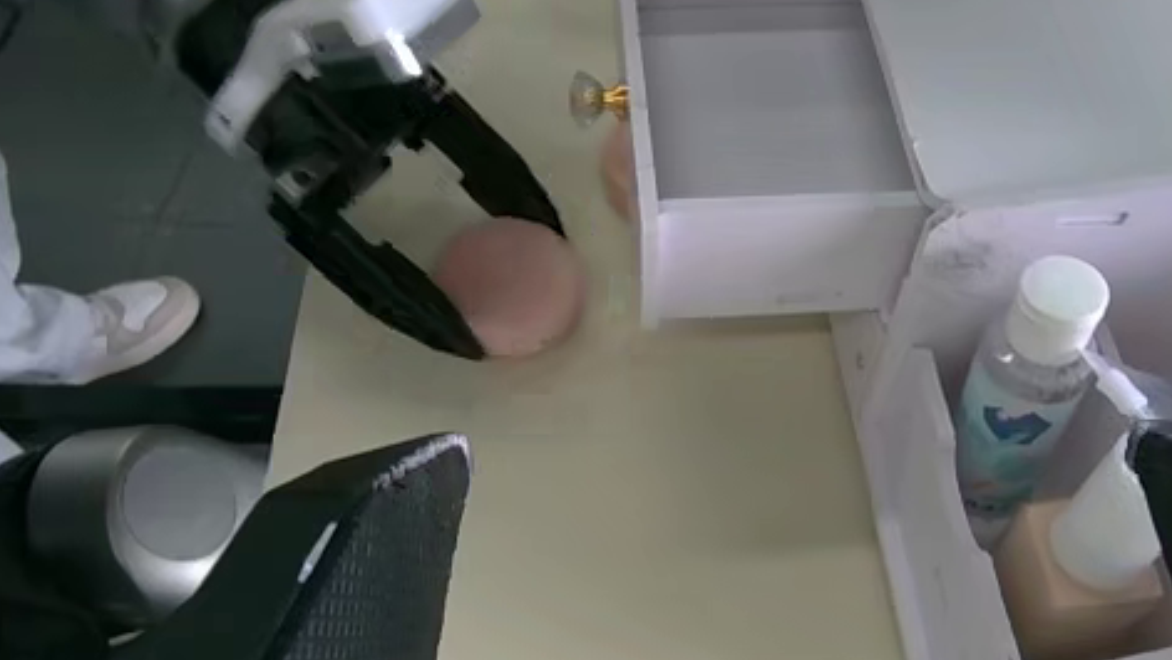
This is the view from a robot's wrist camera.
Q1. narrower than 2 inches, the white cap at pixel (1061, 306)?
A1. Yep

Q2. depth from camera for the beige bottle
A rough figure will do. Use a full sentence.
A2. In this image, the depth of the beige bottle is roughly 10 inches.

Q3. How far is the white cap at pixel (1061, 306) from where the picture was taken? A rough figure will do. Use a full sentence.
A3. The distance between the lens and the white cap at pixel (1061, 306) is 10 inches.

